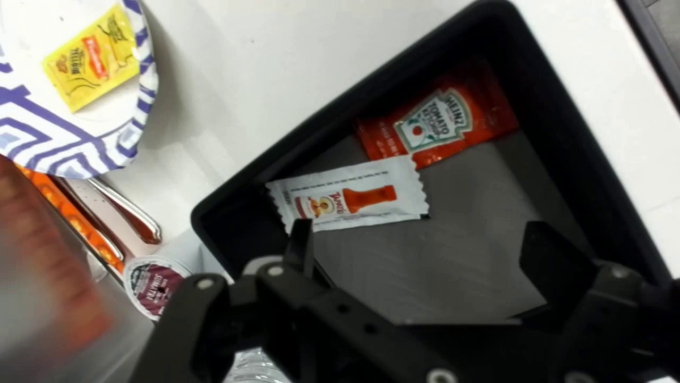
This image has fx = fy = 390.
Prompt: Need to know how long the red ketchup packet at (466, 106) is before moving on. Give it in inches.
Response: 3

